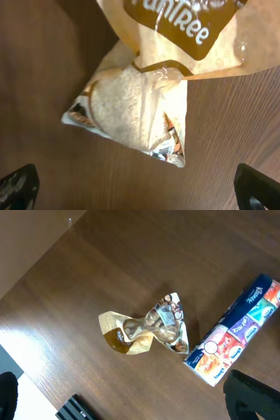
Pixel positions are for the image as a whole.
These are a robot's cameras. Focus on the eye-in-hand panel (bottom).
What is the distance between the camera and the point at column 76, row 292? I'd say 0.526 meters.
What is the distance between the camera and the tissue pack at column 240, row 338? I'd say 0.409 meters.
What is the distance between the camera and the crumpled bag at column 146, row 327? I'd say 0.447 meters.
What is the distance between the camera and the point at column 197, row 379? I'd say 0.453 meters.
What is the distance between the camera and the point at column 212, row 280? I'd say 0.502 meters.
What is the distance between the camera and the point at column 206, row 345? I'd say 0.413 meters.
